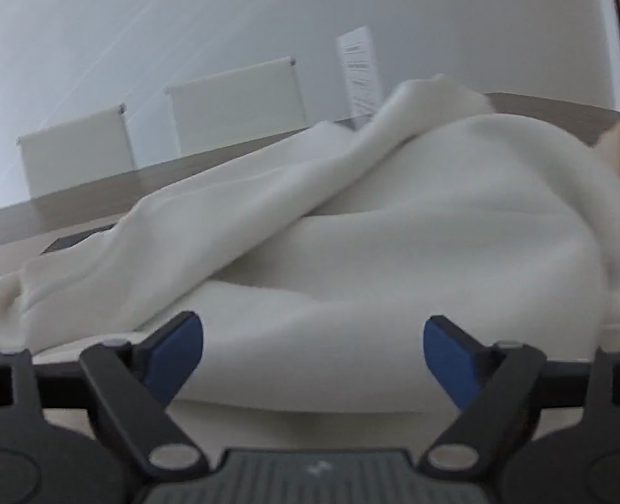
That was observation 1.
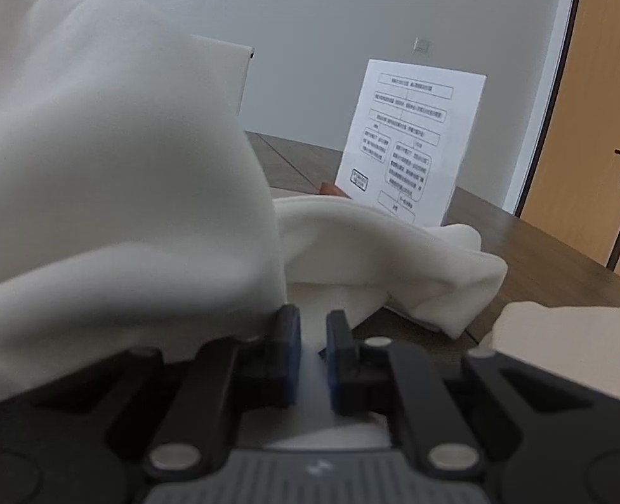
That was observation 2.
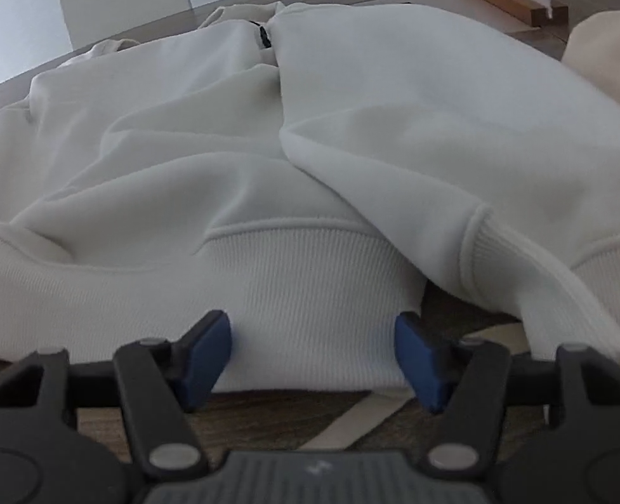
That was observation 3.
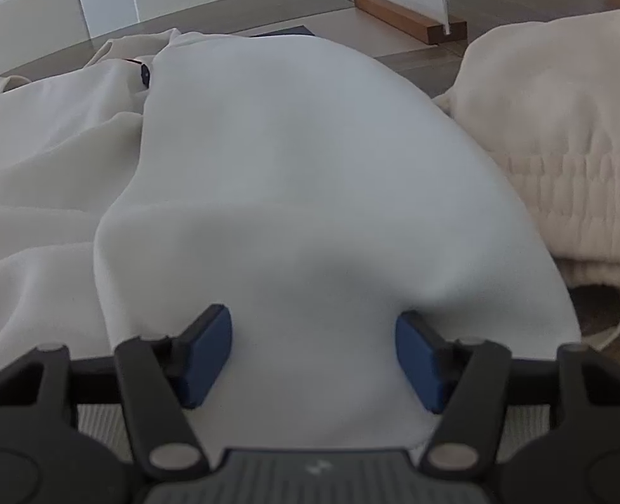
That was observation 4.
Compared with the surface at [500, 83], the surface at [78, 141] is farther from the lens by 0.2 feet.
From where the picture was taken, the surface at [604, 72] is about 0.7 feet away.
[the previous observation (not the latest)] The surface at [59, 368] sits 0.3 feet from the camera.
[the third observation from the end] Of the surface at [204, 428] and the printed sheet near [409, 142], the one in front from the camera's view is the surface at [204, 428].
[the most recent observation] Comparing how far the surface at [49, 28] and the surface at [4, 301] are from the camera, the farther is the surface at [49, 28].
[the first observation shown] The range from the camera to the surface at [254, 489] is 0.2 feet.
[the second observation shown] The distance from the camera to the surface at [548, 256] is 2.3 feet.
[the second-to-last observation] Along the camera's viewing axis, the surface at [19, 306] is 0.5 feet out.
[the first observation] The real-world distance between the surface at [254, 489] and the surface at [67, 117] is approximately 9.3 feet.
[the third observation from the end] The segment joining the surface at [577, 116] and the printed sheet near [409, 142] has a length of 8.9 feet.
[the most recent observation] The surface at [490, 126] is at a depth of 0.7 feet.
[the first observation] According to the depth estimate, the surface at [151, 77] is 7.8 feet from the camera.
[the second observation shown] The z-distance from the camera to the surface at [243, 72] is 3.8 feet.
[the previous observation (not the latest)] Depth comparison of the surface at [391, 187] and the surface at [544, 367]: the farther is the surface at [391, 187].
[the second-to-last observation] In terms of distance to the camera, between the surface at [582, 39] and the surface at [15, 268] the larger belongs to the surface at [582, 39].
